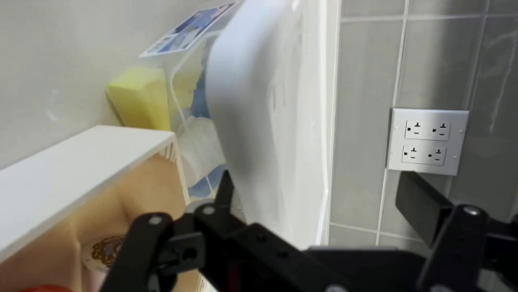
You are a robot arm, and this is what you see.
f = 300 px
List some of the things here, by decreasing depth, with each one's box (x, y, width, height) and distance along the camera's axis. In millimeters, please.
white electrical outlet: [387, 109, 82, 67], 512 mm
white paper roll: [178, 117, 47, 70], 257 mm
yellow box: [107, 67, 63, 64], 201 mm
white paper roll: [81, 235, 43, 57], 185 mm
white wooden box: [0, 126, 189, 166], 130 mm

